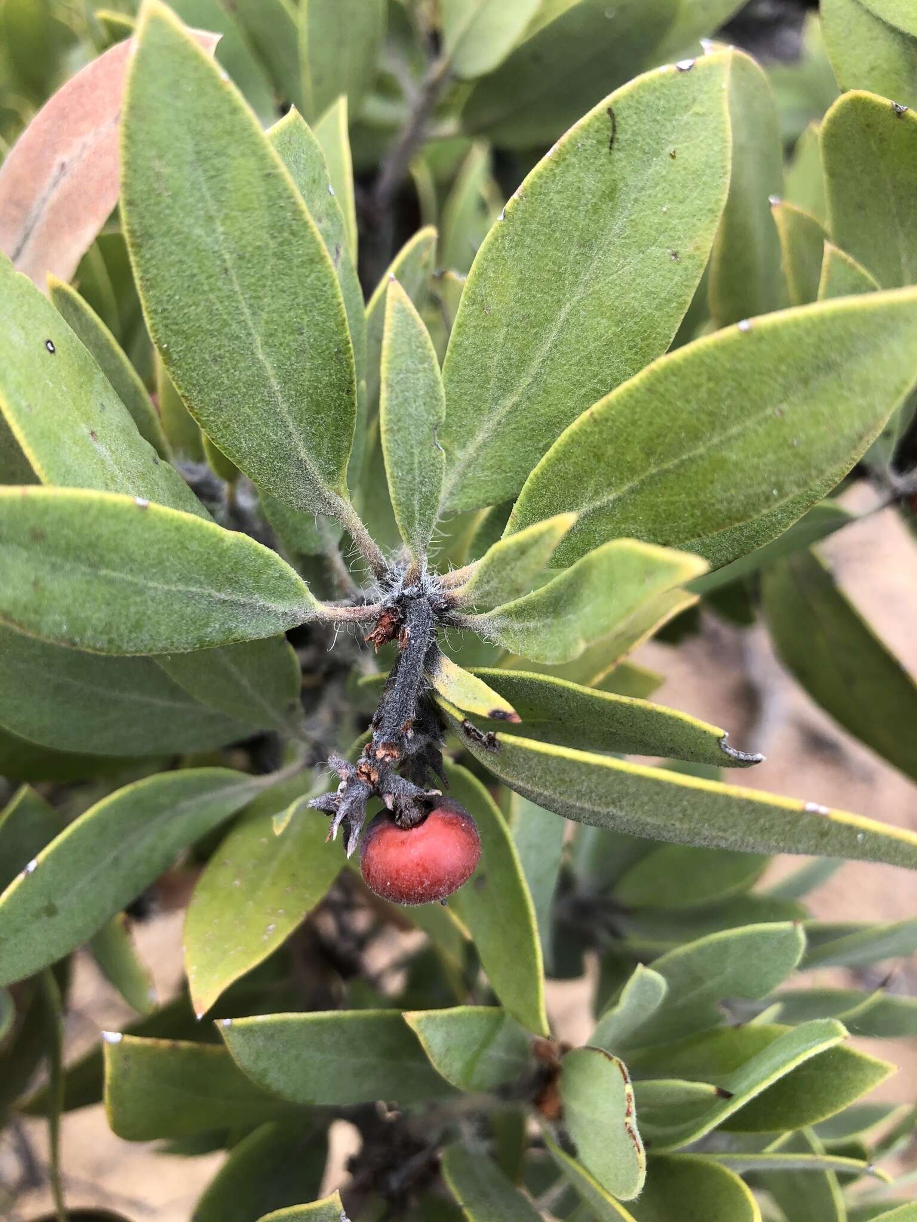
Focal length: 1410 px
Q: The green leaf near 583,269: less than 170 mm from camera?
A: Yep
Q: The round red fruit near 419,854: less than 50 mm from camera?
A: Nope
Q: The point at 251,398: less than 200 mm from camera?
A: Yep
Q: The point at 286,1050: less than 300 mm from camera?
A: Yep
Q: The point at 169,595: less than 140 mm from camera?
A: Yep
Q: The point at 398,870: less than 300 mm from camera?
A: Yep
